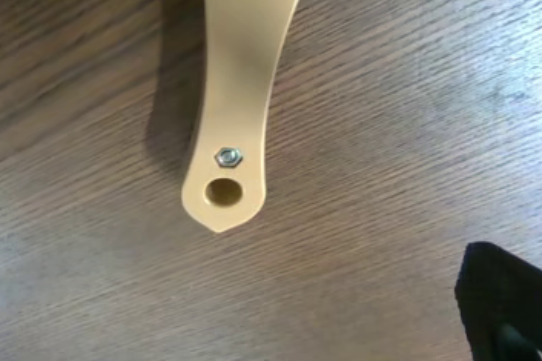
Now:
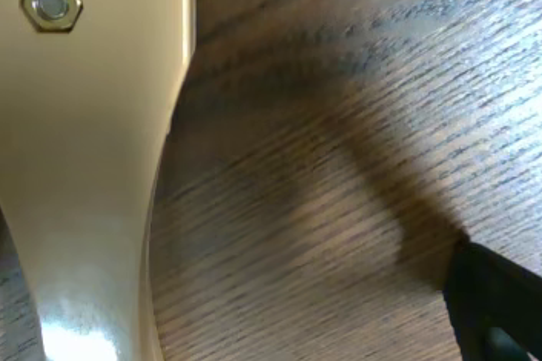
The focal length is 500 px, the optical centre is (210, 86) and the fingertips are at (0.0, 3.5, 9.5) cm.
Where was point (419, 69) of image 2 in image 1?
out of view
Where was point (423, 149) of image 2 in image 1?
out of view
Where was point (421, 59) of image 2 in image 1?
out of view
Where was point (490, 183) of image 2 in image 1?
[502, 22]
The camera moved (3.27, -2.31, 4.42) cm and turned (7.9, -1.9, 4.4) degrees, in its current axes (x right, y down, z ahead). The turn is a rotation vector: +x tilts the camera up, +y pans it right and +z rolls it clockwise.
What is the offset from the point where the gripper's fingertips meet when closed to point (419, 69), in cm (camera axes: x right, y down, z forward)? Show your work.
In image 1: out of view, so can't triangulate
Estimated depth ≈ 8.2 cm
Right of the camera = (x − centre x) × depth ÷ focal length = (419 − 210) × 8.2 ÷ 500 = 3.4 cm
Down from the camera = (y − centre y) × depth ÷ focal length = (69 − 86) × 8.2 ÷ 500 = -0.3 cm
From the fingertips = (right, down, depth) − fingertips = (3.4, -0.3, 8.2) − (0.0, 3.5, 9.5) = (3.4, -3.8, -1.3) cm
Is that point where the fingertips would close? no
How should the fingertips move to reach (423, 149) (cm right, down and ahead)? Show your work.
In image 1: out of view, so can't triangulate
Estimated depth ≈ 8.8 cm
Right of the camera = (x − centre x) × depth ÷ focal length = (423 − 210) × 8.8 ÷ 500 = 3.7 cm
Down from the camera = (y − centre y) × depth ÷ focal length = (149 − 86) × 8.8 ÷ 500 = 1.1 cm
From the fingertips = (right, down, depth) − fingertips = (3.7, 1.1, 8.8) − (0.0, 3.5, 9.5) = (3.7, -2.4, -0.7) cm
Is that point where the fingertips would close? no
